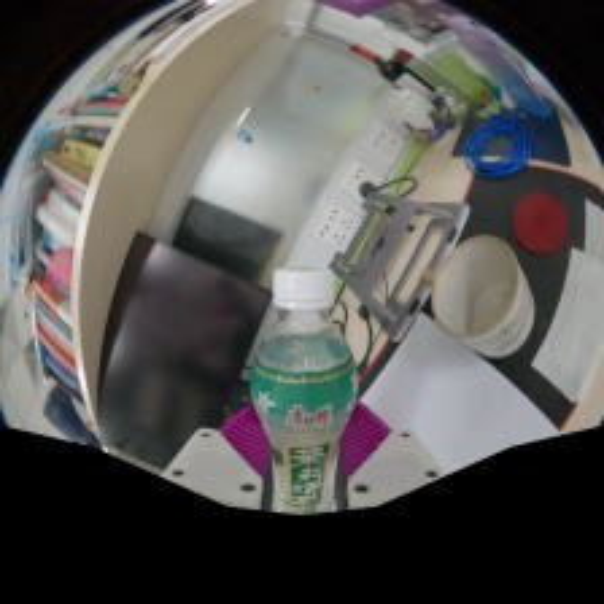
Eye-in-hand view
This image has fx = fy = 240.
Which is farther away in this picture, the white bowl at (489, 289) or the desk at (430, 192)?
The desk.
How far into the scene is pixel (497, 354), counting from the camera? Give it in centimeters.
15.3 centimeters.
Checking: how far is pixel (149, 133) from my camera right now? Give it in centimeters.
22.2 centimeters.
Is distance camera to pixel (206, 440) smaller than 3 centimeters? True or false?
False.
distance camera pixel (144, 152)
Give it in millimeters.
244 millimeters.
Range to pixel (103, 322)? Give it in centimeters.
35.2 centimeters.
